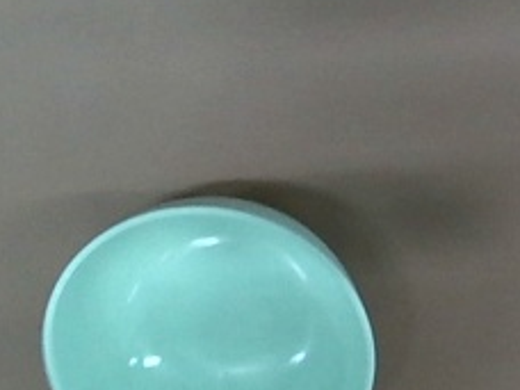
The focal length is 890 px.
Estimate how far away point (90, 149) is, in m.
0.381
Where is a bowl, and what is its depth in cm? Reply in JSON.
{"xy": [208, 336], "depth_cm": 40.5}
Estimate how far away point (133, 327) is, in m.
0.397
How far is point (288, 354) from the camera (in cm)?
40.5
